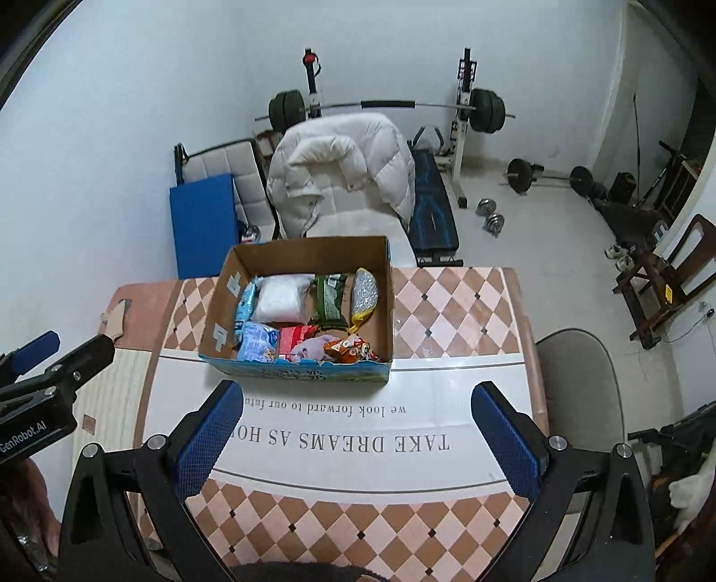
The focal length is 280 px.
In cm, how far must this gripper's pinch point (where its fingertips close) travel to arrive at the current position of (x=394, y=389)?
37.1

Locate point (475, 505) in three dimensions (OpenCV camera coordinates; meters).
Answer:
(0.206, 0.345, 0.346)

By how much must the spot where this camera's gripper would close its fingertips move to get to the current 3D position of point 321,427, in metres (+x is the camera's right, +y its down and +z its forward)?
(-0.061, 0.181, 0.319)

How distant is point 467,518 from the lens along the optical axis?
33.5cm

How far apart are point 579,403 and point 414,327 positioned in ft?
1.213

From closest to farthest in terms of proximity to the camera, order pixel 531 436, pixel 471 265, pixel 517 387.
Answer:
pixel 531 436
pixel 517 387
pixel 471 265

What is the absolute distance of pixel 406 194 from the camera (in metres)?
1.062

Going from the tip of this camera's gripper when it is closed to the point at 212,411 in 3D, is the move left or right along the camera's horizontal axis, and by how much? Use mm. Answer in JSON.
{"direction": "left", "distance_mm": 51}

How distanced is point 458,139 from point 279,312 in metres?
1.793

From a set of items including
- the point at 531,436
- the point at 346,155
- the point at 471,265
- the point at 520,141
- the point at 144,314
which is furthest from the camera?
the point at 520,141

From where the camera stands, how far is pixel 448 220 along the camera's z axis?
4.938 feet

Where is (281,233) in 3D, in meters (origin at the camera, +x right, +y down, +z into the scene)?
(-0.361, -0.341, 1.292)

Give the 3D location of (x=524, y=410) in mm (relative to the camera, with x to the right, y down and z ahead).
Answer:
(318, 201, 420)

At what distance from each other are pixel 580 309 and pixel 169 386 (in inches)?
75.96

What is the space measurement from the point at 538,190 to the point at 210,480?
2709 mm

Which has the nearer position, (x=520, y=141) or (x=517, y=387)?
(x=517, y=387)

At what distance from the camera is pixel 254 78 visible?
54.40 inches

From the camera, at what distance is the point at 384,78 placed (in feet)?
4.708

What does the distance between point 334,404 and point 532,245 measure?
170.7cm

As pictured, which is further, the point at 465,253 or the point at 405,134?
the point at 405,134

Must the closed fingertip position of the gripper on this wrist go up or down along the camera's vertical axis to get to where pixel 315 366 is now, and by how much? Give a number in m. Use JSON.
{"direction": "down", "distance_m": 0.056}

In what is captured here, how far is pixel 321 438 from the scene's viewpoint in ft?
1.436

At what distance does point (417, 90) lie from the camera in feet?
4.894

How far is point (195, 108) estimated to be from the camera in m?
0.933

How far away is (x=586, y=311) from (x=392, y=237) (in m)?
1.300

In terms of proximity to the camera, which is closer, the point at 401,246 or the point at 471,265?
the point at 401,246

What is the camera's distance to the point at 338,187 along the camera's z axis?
108.2cm
